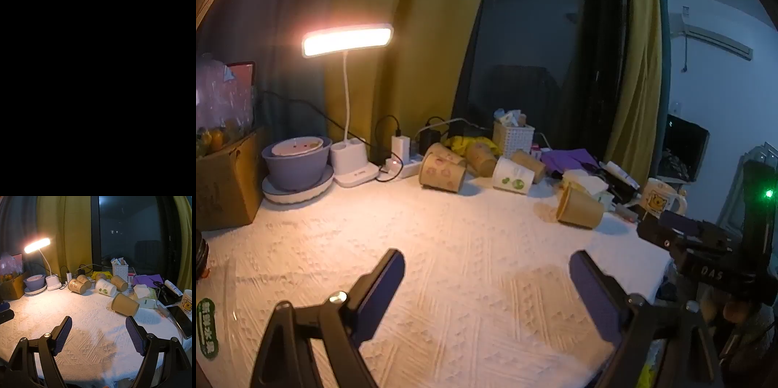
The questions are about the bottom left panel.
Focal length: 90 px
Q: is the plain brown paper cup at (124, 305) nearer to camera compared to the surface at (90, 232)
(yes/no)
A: Yes.
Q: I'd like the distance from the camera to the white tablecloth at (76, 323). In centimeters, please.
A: I'd estimate 28.6cm.
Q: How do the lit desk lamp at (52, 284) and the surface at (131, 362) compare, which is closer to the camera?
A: Closer: the surface at (131, 362)
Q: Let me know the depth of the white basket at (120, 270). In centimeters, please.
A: It's 54.8cm away.
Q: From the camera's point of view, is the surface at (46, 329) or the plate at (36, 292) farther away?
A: The farther one is the plate at (36, 292).
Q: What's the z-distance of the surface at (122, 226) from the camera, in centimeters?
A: About 58.3cm from the camera.
